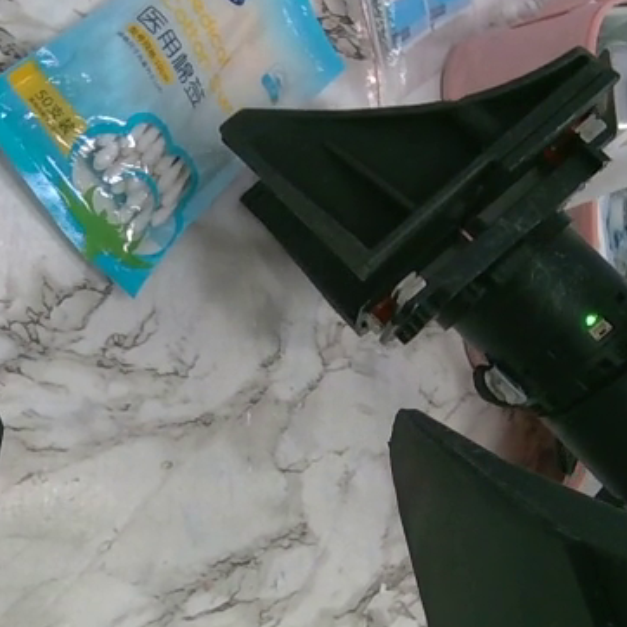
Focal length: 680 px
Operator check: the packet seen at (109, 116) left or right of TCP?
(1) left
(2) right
1

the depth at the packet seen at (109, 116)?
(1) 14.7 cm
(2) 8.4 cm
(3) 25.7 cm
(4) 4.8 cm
3

